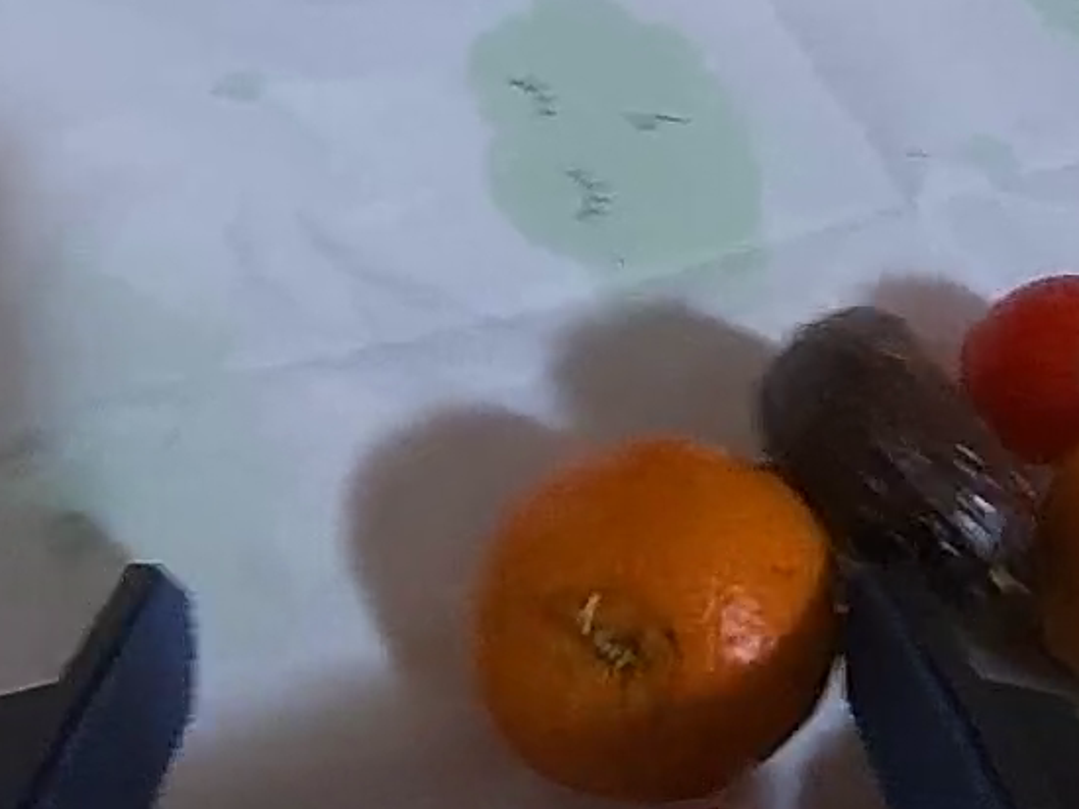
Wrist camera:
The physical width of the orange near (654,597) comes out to 3.5 cm.
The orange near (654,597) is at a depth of 10.9 cm.
